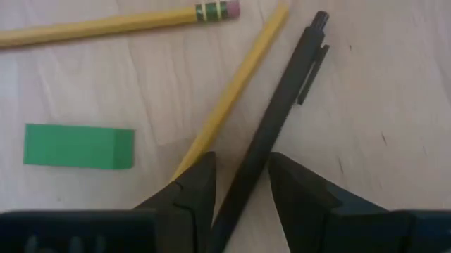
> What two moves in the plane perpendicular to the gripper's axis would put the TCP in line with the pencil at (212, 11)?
left 1.6 cm, up 6.8 cm
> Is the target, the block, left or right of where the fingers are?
left
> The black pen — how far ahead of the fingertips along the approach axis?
1.0 cm
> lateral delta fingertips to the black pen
right 2.6 cm
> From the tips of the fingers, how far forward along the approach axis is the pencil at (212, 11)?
2.1 cm
